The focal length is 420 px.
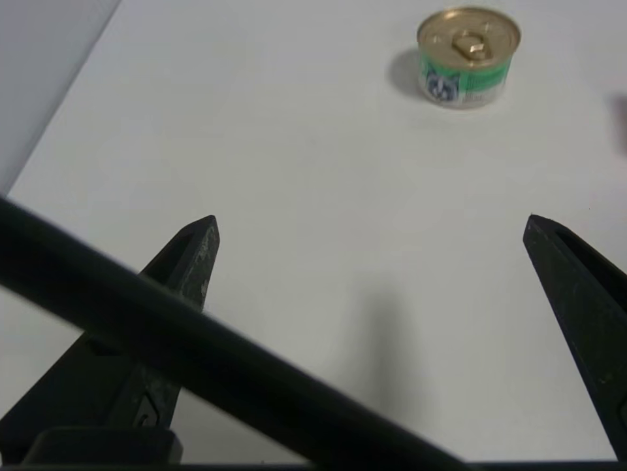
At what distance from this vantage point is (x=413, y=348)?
20.3 centimetres

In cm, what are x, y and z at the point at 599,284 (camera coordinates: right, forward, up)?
(6.2, 8.8, -1.1)

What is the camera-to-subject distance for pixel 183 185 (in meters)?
0.286

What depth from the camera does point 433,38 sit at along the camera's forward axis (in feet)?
0.901

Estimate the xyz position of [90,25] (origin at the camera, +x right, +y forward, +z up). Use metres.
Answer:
(-0.210, 0.404, 0.198)

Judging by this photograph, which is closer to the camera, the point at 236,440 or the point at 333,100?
the point at 236,440

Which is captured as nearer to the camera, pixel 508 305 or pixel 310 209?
pixel 508 305

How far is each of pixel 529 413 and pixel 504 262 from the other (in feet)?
0.246

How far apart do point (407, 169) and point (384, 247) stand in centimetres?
5.9

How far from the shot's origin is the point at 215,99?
33.0cm

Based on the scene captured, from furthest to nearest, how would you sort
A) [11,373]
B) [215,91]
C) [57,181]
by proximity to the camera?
[215,91], [57,181], [11,373]

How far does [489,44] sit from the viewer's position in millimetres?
265

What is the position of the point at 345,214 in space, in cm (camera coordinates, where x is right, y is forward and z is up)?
(2.0, 25.2, 1.3)

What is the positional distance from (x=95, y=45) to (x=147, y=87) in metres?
0.103

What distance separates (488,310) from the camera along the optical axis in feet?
0.679

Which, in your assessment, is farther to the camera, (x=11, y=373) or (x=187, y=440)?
(x=11, y=373)

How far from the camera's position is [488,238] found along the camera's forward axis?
8.99 inches

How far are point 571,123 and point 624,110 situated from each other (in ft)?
0.121

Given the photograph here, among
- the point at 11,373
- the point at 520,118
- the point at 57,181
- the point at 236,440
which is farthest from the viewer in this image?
the point at 57,181

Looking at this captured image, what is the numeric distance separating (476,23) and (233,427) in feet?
0.935

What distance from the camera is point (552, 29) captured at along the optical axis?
31.5cm

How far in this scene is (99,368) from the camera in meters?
0.071

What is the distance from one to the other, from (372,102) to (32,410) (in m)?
0.278
